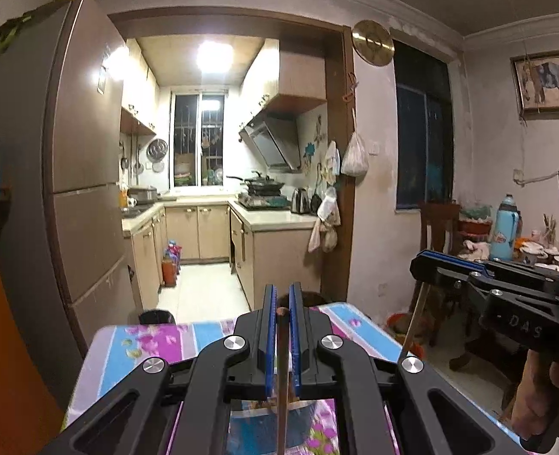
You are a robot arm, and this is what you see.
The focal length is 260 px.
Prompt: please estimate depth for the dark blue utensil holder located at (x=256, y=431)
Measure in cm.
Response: 27.6 centimeters

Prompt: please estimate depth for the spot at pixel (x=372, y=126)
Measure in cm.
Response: 151.4 centimeters

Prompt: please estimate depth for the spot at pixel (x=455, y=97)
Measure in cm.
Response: 179.9 centimeters

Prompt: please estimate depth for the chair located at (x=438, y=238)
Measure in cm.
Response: 181.6 centimeters

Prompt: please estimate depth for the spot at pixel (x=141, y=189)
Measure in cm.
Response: 261.7 centimeters

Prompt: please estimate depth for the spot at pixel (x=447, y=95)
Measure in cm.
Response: 181.0 centimeters

